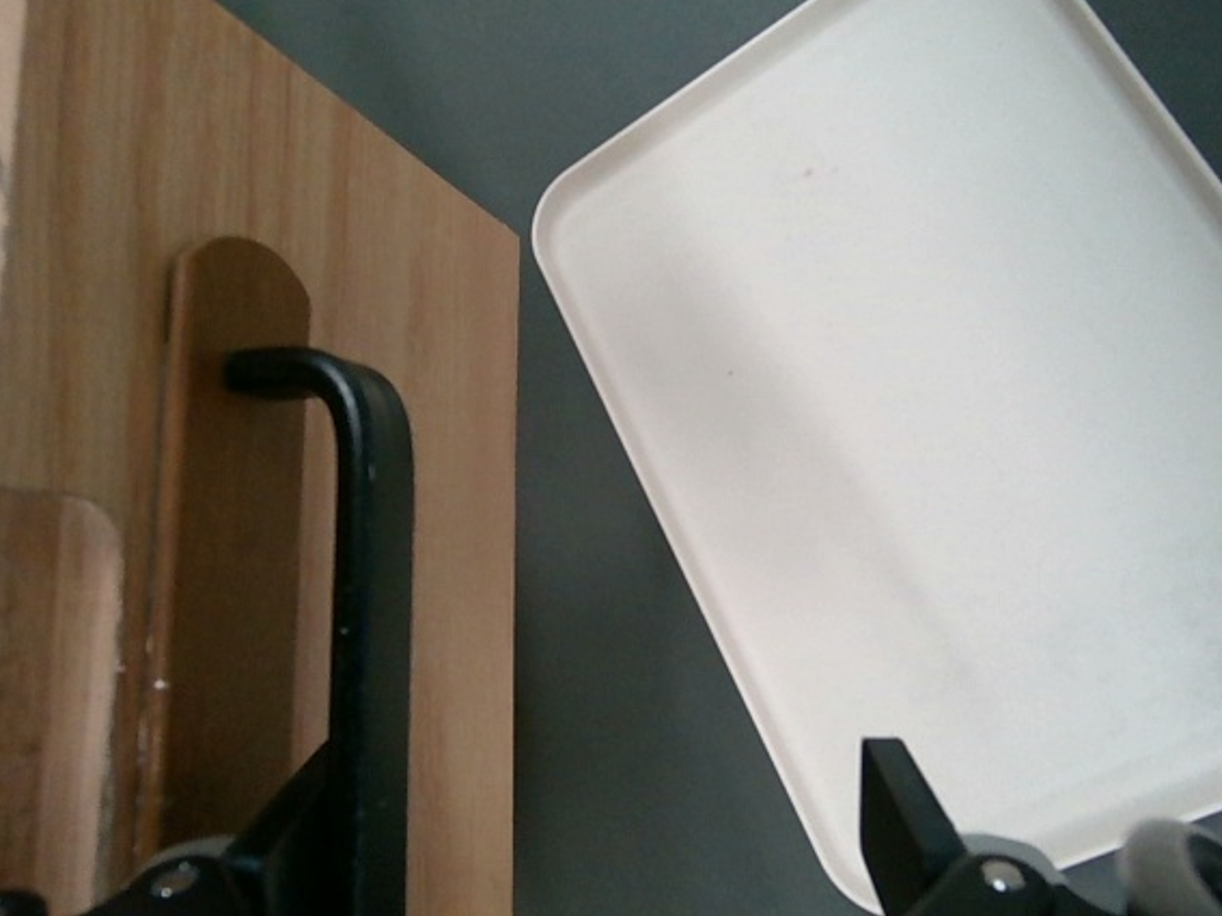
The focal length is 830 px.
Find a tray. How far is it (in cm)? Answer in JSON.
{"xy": [966, 386], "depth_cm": 36.4}
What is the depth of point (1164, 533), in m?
0.33
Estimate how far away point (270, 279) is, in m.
0.16
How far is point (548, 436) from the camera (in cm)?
43.3
